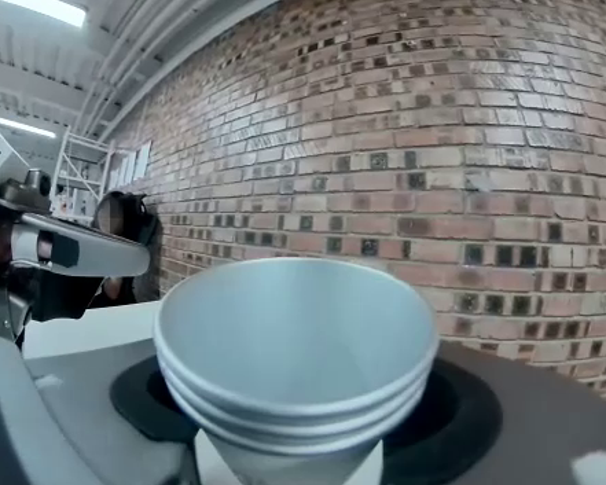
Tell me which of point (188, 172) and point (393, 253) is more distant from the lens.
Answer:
Point (188, 172).
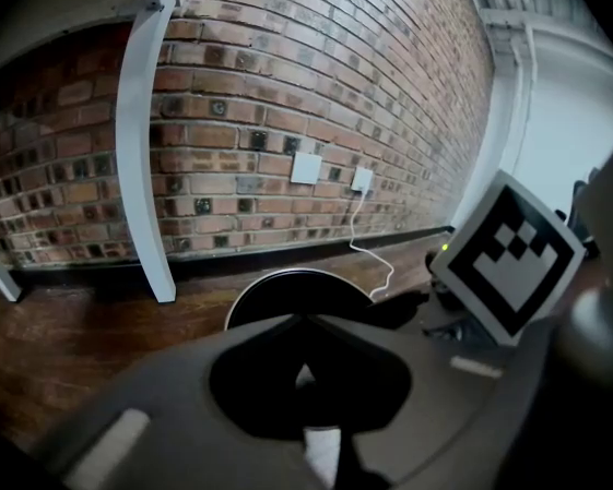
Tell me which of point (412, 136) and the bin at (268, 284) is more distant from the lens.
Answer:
Point (412, 136).
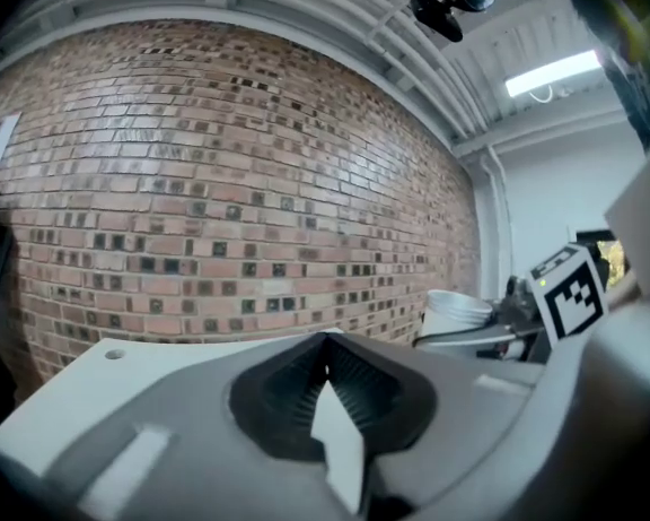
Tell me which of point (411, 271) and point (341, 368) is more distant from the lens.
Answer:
Point (411, 271).
